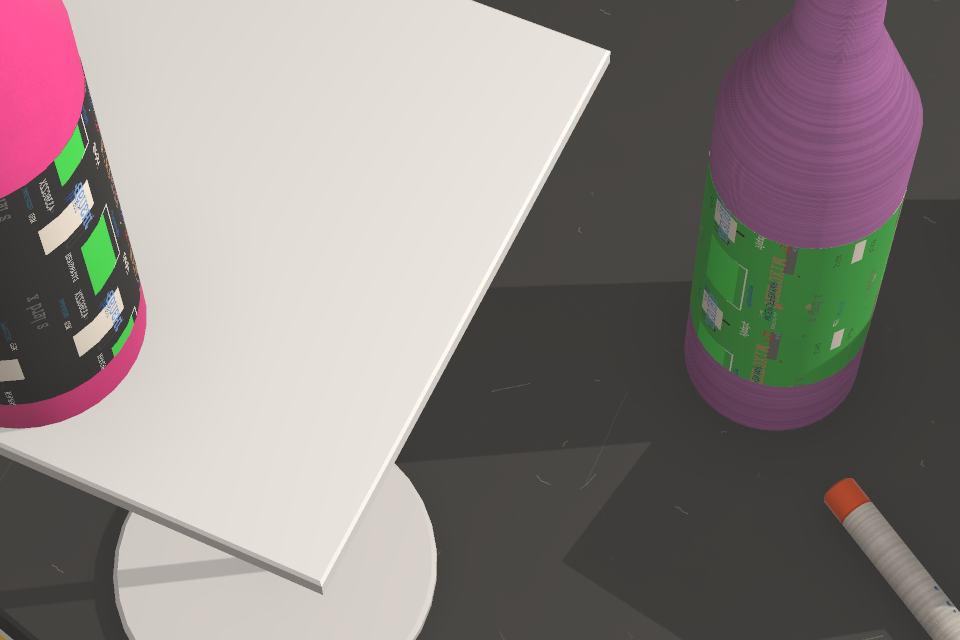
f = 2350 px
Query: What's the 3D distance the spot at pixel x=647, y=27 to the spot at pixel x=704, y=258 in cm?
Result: 21.1
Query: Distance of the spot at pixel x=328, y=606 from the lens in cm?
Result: 96.3
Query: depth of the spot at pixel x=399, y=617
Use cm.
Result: 96.0
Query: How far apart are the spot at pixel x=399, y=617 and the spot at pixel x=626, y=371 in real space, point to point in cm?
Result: 15.3
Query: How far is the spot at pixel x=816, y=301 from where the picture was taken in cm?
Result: 91.3
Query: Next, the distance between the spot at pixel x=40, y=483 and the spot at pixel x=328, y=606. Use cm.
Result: 13.9
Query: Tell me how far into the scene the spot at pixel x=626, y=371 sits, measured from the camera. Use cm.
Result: 102.4
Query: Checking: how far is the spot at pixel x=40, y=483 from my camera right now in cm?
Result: 100.1
